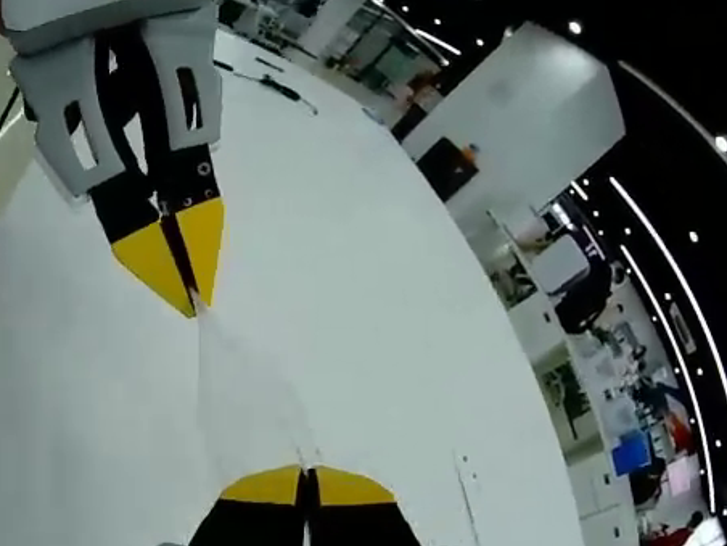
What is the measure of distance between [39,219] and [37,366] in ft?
0.51

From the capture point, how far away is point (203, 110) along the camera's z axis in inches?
4.36

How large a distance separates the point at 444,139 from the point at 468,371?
87.95 inches

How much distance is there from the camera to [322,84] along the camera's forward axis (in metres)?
1.41

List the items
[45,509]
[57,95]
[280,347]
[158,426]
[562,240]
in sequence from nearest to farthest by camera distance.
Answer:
1. [57,95]
2. [45,509]
3. [158,426]
4. [280,347]
5. [562,240]

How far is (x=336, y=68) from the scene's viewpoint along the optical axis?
5.27 m

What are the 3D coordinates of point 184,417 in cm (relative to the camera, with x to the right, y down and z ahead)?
(-14.1, 11.6, 22.7)

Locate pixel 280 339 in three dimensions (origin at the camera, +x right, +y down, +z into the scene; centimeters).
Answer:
(-8.9, 7.1, 35.4)

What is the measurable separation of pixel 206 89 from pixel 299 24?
18.880ft

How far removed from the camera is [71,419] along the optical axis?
6.20 inches

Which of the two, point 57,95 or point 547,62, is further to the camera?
point 547,62

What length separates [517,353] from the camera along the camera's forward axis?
90.1cm

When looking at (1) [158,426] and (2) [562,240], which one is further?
(2) [562,240]

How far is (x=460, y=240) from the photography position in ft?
3.78

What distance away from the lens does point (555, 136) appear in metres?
2.18

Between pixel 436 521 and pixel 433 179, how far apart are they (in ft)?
7.87

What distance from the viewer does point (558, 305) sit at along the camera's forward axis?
206.1 cm

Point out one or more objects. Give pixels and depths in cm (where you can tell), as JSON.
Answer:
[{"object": "table", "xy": [401, 308], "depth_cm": 57.5}, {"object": "bag", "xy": [248, 388]}]
